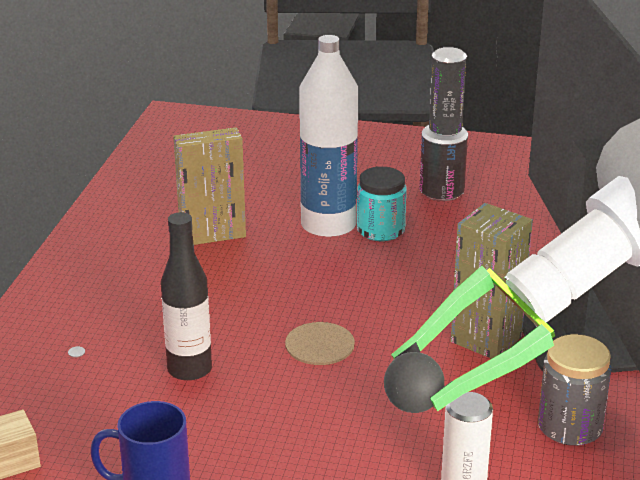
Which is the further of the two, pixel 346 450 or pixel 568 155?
pixel 568 155

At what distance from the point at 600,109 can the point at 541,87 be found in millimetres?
260

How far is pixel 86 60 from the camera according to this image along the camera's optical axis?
14.599 ft

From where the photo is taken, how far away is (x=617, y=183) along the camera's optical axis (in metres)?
1.268

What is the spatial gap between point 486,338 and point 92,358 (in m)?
0.532

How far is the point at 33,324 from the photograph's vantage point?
1870 millimetres

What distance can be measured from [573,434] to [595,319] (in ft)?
0.900

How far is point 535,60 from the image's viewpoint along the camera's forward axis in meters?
3.607

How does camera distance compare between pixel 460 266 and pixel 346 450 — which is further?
pixel 460 266

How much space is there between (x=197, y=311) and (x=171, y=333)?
4.9 cm

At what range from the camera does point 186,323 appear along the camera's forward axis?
1.712 metres

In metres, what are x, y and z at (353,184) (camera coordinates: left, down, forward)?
(-0.052, -0.085, 2.049)

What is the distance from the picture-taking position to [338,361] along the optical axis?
70.60 inches

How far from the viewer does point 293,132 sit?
2377mm

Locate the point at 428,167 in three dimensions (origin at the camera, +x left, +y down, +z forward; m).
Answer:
(-0.174, -0.117, 2.141)

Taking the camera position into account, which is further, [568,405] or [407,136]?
[407,136]

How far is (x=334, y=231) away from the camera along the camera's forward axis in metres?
2.068
